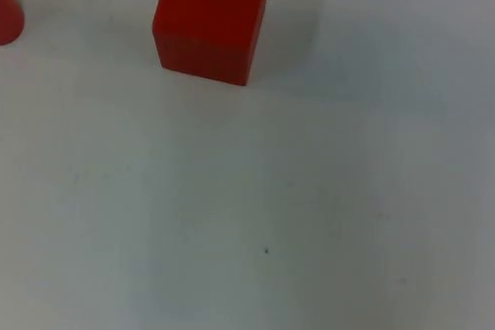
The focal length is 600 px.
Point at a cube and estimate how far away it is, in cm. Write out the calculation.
Position in the image: (206, 30)
Edge pixels: (154, 16), (257, 38)
Apparent size = sqrt((257 - 154)**2 + (38 - 16)**2) = 105 px
True size ~ 5.2 cm
Distance from the camera = focal length * true size / apparent size = 600 * 5.2 / 105 = 29.7 cm
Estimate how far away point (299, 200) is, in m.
0.329
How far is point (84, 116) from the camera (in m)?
0.342
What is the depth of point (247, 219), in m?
0.329
